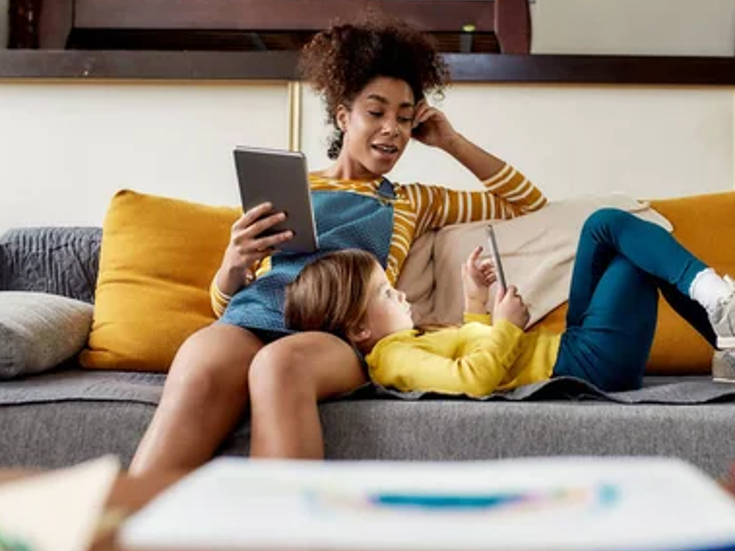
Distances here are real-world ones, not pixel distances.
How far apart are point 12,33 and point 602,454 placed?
3.39 metres

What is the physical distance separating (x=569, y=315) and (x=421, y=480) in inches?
52.2

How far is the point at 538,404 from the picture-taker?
4.75 feet

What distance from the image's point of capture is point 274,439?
133 cm

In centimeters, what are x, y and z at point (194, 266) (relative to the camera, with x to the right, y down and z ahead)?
(-35, -2, 203)

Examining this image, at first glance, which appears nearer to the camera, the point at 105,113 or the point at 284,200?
the point at 284,200

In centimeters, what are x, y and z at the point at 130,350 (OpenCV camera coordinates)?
(-45, 14, 190)

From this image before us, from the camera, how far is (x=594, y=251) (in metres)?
1.74

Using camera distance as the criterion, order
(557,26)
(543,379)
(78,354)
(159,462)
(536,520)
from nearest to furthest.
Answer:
(536,520) → (159,462) → (543,379) → (78,354) → (557,26)

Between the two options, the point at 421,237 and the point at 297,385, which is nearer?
the point at 297,385

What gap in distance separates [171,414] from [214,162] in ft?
4.63

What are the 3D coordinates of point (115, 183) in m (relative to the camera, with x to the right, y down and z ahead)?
(-0.68, -0.25, 2.71)

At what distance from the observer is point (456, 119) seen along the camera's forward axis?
265 cm

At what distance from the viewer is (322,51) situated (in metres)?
2.23

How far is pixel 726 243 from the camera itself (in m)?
2.01

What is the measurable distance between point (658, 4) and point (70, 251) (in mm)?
4044

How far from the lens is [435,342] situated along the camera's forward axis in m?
1.63

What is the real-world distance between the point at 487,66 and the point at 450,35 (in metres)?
0.77

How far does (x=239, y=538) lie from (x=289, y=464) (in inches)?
4.7

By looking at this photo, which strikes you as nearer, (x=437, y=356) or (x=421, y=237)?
(x=437, y=356)

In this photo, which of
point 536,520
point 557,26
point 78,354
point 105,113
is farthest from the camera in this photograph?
point 557,26

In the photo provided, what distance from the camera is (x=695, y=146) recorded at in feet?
8.45

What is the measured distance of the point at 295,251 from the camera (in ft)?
5.89
